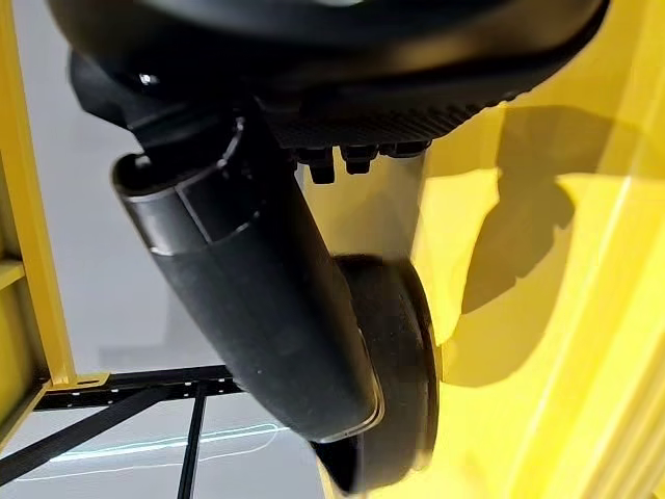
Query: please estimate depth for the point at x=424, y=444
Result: 147 millimeters
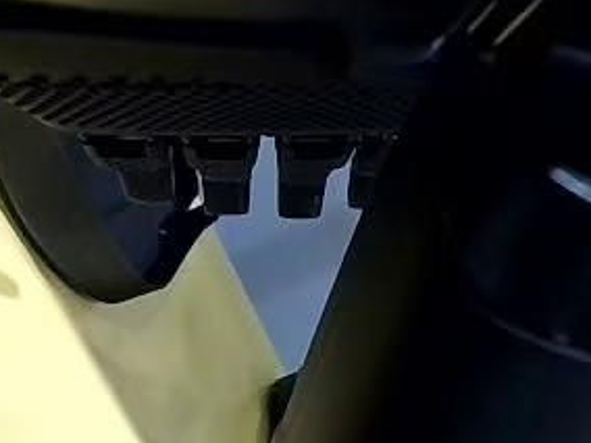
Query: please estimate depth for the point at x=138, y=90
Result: 69 millimeters
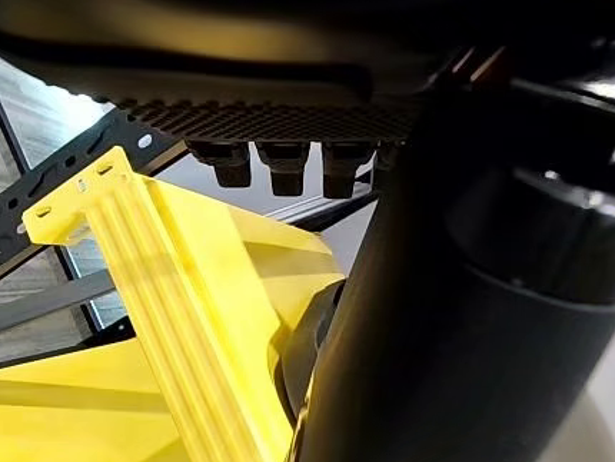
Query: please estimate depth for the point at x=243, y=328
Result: 274 millimeters
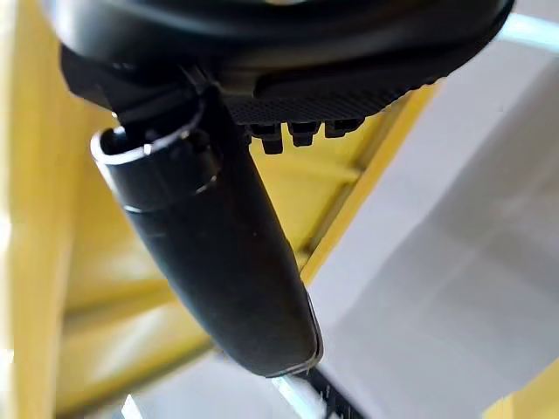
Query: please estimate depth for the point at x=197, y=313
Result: 79 millimeters
